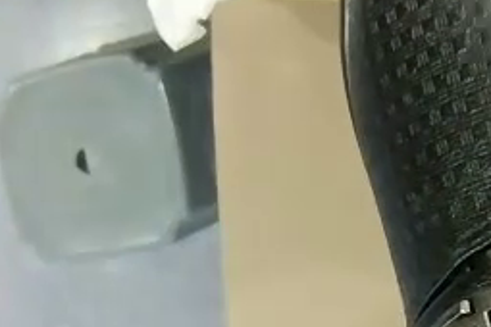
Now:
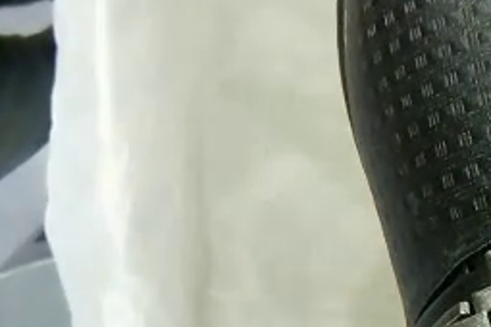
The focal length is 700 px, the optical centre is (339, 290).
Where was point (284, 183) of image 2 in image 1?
out of view
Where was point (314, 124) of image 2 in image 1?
out of view
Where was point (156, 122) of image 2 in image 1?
out of view
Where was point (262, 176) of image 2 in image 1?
out of view
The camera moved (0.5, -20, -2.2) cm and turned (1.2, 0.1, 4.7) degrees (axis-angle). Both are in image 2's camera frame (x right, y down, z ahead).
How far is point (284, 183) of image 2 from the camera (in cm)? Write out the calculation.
In image 1: out of view, so can't triangulate
Estimated depth ≈ 32.8 cm
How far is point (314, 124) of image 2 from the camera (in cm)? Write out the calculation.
In image 1: out of view, so can't triangulate
Estimated depth ≈ 31.9 cm
